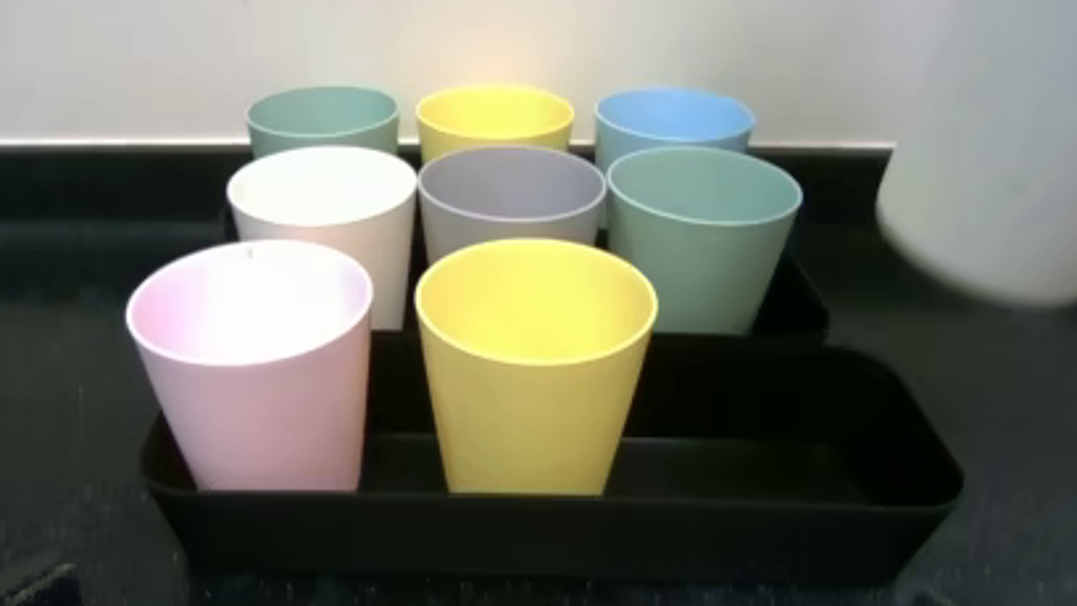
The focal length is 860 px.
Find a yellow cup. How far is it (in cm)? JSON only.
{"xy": [535, 306], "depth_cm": 30.7}
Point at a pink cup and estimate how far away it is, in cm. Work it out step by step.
Position in the image: (248, 312)
Opposite edges: (250, 243), (250, 488)
Apparent size = 488 - 243 = 245 px
Physical size ≈ 8.7 cm
Depth = focal length * physical size / apparent size = 860 * 8.7 / 245 = 30.5 cm
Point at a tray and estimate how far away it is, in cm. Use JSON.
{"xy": [788, 475], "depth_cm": 32.7}
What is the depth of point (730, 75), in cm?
45.6
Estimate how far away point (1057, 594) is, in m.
0.282
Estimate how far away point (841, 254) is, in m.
0.470
